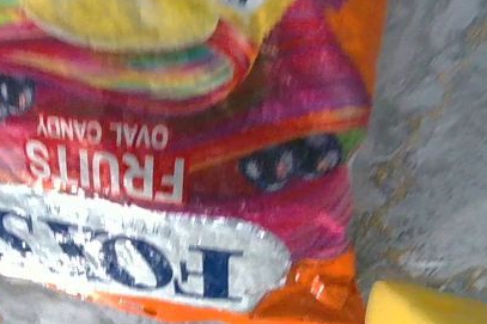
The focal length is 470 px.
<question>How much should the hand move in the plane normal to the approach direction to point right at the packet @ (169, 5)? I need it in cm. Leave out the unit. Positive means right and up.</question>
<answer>[-0.3, 5.2]</answer>
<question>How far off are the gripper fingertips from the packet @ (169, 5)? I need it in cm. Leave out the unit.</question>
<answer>6.5</answer>
